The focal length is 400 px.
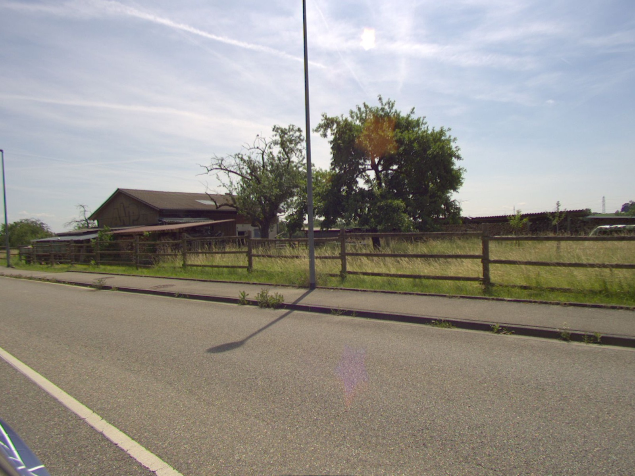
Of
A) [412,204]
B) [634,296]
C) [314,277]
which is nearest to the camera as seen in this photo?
[634,296]

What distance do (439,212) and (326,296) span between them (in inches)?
558

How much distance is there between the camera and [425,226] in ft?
62.2

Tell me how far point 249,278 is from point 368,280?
154 inches

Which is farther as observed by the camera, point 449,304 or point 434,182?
point 434,182

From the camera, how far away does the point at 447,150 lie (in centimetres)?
1813

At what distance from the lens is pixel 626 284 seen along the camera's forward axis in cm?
720

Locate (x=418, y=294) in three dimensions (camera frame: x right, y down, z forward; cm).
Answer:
(223, 120, 871)

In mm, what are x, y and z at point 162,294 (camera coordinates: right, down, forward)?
(-4473, 1585, 11459)

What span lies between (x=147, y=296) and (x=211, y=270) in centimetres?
323

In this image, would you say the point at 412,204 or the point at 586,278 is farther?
the point at 412,204

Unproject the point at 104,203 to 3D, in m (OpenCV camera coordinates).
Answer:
(-22.50, -3.54, 42.00)

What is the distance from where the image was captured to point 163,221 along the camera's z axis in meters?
33.6

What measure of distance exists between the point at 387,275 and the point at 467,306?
279 cm

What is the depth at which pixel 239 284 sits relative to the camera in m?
12.1

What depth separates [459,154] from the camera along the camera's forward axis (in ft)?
62.2

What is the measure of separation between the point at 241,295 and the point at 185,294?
232cm

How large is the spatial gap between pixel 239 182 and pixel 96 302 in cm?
1672

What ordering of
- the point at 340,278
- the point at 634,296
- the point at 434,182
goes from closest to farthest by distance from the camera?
the point at 634,296, the point at 340,278, the point at 434,182

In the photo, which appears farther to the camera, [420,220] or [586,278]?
[420,220]

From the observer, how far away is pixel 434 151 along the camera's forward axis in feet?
60.0

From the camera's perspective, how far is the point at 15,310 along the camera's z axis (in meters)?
9.61

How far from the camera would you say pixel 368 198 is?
60.7 feet
